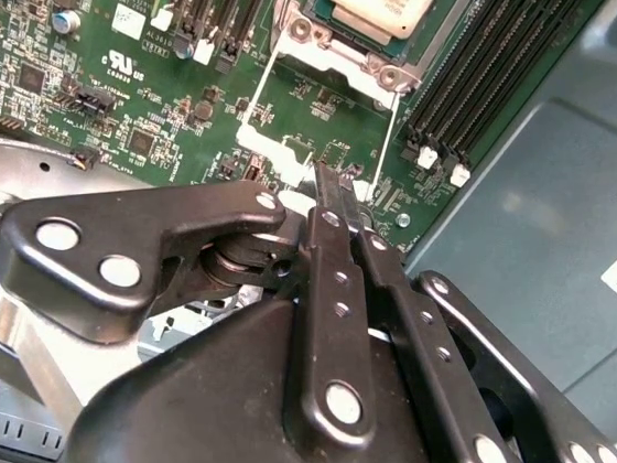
1. Which is closest to the camera between the surface at 396,95 and the surface at 268,370?
surface at 268,370
2. Let me know how far beyond the surface at 2,310 the surface at 333,30 sits along the viewing direction. [centimeters]
12
3. Next, the distance between the surface at 268,370 and the surface at 193,81. [centimeters]
17
4. For this image, determine the depth of the silvery cpu cover at 348,52. [centimeters]
19
5. I want to know how far the surface at 439,336 is from the camera. [centimeters]
9
6. For this image, determine the depth of the surface at 54,229. [centimeters]
7
7. Please tell me the depth of the surface at 193,81 as seen from the camera. [centimeters]
20
